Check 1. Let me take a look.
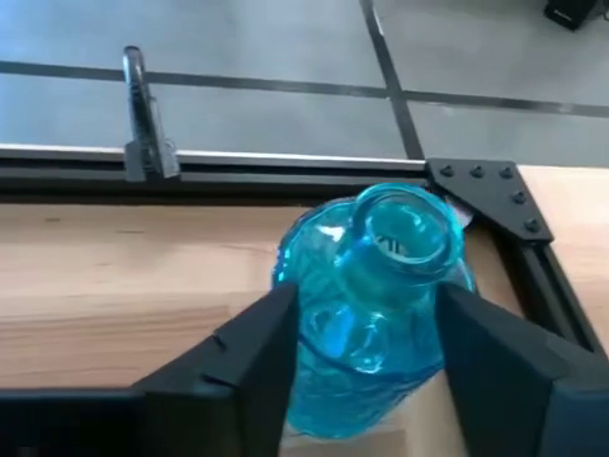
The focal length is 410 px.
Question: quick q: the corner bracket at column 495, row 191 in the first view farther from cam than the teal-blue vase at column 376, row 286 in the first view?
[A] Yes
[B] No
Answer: [A] Yes

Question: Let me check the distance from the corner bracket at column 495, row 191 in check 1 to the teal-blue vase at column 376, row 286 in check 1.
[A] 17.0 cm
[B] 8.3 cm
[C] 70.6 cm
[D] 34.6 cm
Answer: [A] 17.0 cm

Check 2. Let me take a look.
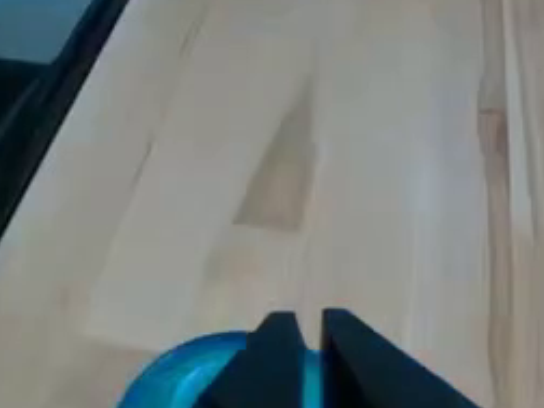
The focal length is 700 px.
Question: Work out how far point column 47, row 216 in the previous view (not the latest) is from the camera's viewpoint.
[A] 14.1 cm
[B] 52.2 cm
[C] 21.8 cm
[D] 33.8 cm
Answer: [C] 21.8 cm

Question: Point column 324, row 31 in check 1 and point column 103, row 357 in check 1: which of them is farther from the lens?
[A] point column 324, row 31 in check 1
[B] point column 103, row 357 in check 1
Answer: [A] point column 324, row 31 in check 1

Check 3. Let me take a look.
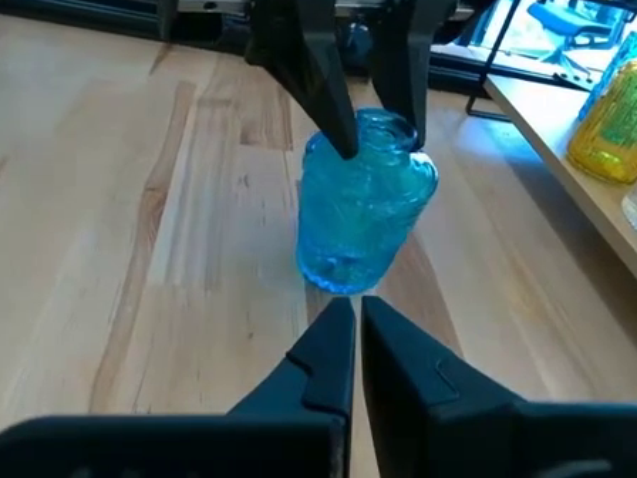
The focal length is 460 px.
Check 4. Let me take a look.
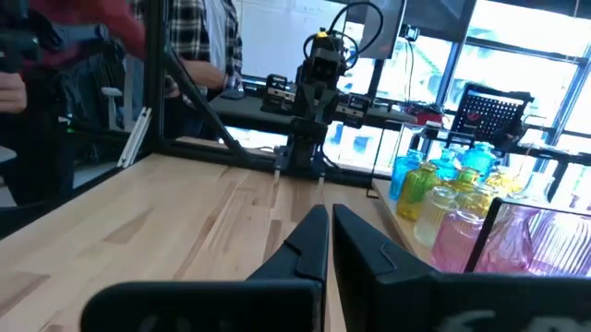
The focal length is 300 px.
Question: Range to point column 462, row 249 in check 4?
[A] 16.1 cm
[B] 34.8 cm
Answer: [B] 34.8 cm

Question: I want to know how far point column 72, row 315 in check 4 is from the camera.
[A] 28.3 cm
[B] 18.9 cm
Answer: [A] 28.3 cm

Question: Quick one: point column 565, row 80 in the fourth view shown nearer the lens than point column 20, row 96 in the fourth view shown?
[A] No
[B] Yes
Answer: [A] No

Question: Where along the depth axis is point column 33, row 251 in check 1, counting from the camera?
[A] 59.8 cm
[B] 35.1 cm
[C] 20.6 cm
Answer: [C] 20.6 cm

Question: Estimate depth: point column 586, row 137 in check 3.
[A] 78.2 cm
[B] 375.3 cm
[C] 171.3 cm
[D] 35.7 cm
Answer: [D] 35.7 cm

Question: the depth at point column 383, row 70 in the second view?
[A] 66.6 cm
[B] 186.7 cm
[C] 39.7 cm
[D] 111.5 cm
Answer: [C] 39.7 cm

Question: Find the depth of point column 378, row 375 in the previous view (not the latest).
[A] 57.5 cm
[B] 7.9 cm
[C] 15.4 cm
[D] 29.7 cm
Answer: [B] 7.9 cm

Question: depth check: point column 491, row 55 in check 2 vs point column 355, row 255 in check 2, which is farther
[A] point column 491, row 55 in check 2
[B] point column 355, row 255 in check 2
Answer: [A] point column 491, row 55 in check 2

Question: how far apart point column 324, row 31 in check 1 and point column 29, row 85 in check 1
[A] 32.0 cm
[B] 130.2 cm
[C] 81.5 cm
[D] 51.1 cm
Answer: [B] 130.2 cm

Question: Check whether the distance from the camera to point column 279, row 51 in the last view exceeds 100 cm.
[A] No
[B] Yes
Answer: [B] Yes

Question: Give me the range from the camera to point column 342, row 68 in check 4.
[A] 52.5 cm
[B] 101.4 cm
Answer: [A] 52.5 cm

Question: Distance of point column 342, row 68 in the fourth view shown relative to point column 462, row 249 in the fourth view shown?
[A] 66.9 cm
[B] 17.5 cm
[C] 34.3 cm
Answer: [C] 34.3 cm

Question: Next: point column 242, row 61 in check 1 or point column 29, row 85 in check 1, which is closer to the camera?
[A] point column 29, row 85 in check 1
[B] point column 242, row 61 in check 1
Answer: [A] point column 29, row 85 in check 1

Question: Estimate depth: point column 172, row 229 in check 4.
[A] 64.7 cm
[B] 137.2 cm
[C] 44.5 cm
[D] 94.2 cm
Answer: [C] 44.5 cm

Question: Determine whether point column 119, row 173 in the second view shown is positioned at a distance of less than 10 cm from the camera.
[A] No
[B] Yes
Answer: [A] No

